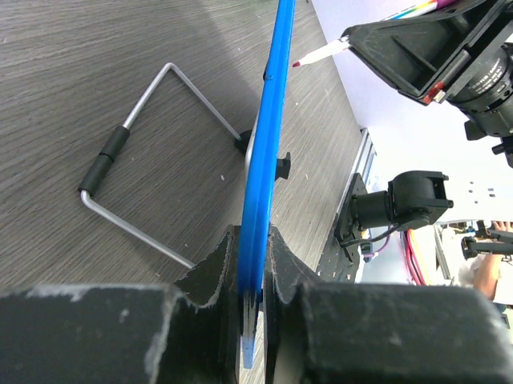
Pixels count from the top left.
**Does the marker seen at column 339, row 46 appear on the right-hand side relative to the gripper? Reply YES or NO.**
YES

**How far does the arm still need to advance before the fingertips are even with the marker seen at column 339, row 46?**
About 7.1 inches.

